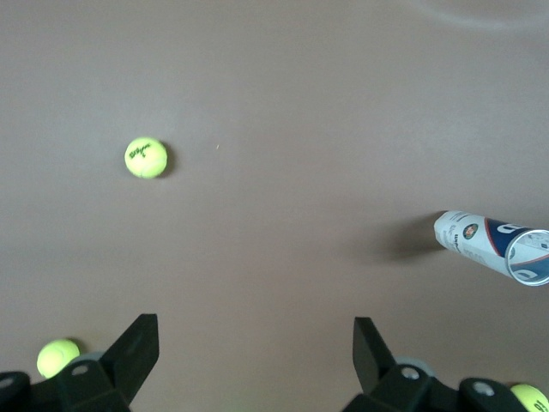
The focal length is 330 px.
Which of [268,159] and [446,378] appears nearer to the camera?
[268,159]

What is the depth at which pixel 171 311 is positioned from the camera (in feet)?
2.14

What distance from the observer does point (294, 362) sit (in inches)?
26.43

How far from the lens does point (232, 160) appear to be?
616mm

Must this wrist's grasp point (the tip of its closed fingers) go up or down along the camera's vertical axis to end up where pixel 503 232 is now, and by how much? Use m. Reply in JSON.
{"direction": "up", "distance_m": 0.030}

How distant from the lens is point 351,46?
1.946 feet

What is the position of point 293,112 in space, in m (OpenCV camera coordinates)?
(0.030, -0.177, 0.606)

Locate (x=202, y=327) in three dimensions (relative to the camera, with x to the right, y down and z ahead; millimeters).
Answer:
(-147, 233, 657)

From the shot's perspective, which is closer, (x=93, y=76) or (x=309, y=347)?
(x=93, y=76)

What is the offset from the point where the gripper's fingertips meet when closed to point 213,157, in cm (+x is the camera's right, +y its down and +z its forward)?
(-10.8, -15.9, 45.0)

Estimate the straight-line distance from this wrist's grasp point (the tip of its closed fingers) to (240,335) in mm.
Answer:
535

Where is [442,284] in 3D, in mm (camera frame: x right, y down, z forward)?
(328, 149, 656)

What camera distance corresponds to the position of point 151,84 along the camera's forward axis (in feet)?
1.95

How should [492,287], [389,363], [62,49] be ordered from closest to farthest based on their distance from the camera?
[389,363], [62,49], [492,287]

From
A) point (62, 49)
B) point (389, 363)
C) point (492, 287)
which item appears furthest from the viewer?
point (492, 287)

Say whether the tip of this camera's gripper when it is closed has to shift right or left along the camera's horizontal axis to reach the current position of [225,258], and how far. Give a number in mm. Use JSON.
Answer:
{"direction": "left", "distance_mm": 90}

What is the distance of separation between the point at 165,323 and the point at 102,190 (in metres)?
0.28

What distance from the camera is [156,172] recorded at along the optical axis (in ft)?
1.89

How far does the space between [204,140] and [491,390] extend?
57.9 centimetres

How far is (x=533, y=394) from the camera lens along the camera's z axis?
64.9 cm

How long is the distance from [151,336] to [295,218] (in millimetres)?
496

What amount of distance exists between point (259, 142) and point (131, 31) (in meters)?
0.30

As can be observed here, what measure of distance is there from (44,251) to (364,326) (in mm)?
689

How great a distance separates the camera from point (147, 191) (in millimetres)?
620

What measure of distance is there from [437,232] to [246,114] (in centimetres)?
41.7

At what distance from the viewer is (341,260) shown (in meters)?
0.65
